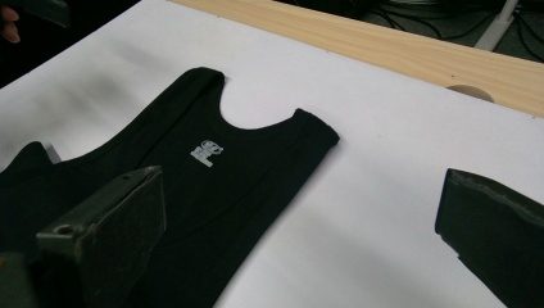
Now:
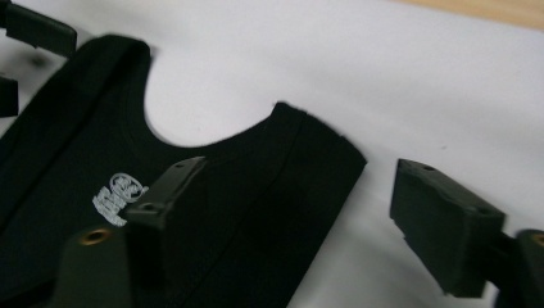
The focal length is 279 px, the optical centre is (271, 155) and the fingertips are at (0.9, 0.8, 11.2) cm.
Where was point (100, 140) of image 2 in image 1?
[194, 123]
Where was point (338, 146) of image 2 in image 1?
[325, 130]
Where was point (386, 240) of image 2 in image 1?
[344, 175]
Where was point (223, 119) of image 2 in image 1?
[266, 117]
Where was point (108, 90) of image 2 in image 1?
[199, 97]
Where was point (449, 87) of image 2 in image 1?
[388, 108]
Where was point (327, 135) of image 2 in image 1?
[321, 124]
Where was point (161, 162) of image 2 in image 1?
[229, 135]
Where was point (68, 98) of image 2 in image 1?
[175, 100]
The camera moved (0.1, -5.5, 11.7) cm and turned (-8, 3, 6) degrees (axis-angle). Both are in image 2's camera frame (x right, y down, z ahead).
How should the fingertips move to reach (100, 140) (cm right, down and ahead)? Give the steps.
In image 1: (194, 123)
Lens distortion: small
Corrected for the turn = (194, 123) rotated by (8, -3, -6) degrees = (171, 91)
Parallax in x = 171 − 100 = 71 px
Pixels from centre = 171 − 271 = -100 px
Depth = (focal length × move right − pixels from centre × move ahead) / parallax = (279 × 0.1 − (-100) × 11.7) / 71 = (27.9 − (-1170)) / 71 = 1197.9 / 71 = 16.9 cm
Right of the camera = (x − centre x) × depth / focal length = (100 − 271) × 16.9 / 279 = -10.4 cm
Down from the camera = (y − centre y) × depth / focal length = (140 − 155) × 16.9 / 279 = -0.9 cm
Offset = (right, down, depth) − fingertips = (-10.4, -0.9, 16.9) − (0.9, 0.8, 11.2) = (-11.3, -1.7, 5.7) cm
Between the fingers? no
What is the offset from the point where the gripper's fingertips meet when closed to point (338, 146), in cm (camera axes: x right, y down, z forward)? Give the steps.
In image 1: (325, 130)
Lens distortion: small
Corrected for the turn = (325, 130) rotated by (8, -3, -6) degrees = (306, 86)
Parallax in y = 86 − 146 = -60 px
Pixels from centre = 86 − 155 = -69 px
Depth = (focal length × move down − pixels from centre × move ahead) / parallax = (279 × (-5.5) − (-69) × 11.7) / (-60) = (-1534.5 − (-807.3)) / (-60) = -727.2 / (-60) = 12.1 cm
Right of the camera = (x − centre x) × depth / focal length = (338 − 271) × 12.1 / 279 = 2.9 cm
Down from the camera = (y − centre y) × depth / focal length = (146 − 155) × 12.1 / 279 = -0.4 cm
Offset = (right, down, depth) − fingertips = (2.9, -0.4, 12.1) − (0.9, 0.8, 11.2) = (2.0, -1.2, 0.9) cm
Between the fingers? maybe
